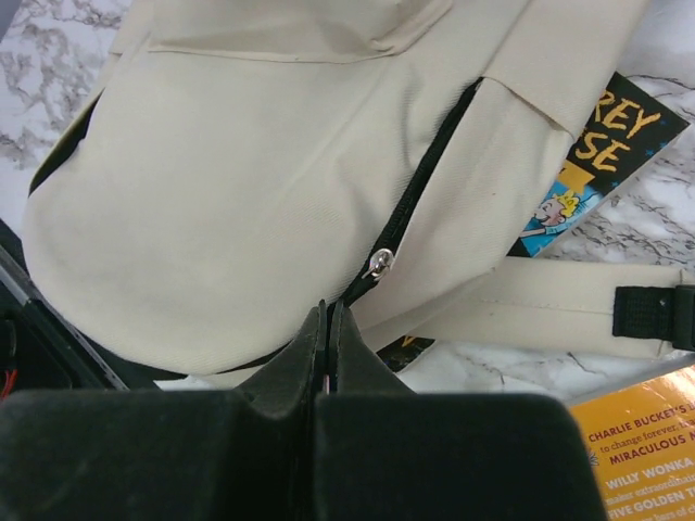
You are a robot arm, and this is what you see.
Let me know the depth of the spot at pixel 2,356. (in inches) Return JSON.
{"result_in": 14.7}

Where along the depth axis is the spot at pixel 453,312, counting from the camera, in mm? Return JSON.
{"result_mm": 232}

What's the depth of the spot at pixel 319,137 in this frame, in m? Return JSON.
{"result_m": 0.193}

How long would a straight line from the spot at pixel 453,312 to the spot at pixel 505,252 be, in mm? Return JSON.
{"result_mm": 65}

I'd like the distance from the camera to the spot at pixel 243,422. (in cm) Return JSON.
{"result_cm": 4.0}

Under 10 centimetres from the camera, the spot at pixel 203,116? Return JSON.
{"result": false}

